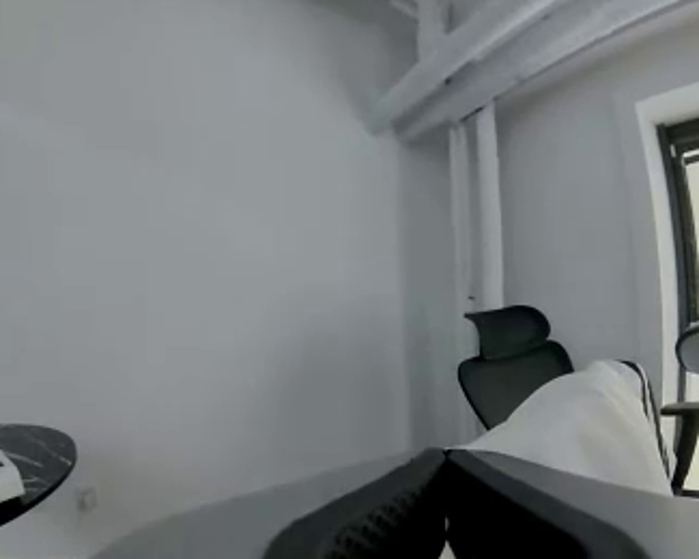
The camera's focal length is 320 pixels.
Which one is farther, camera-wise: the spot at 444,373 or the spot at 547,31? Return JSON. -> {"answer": "spot at 444,373"}
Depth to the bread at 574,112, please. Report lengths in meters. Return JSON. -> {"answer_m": null}
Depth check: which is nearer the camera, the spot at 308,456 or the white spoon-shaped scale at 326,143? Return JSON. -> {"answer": null}
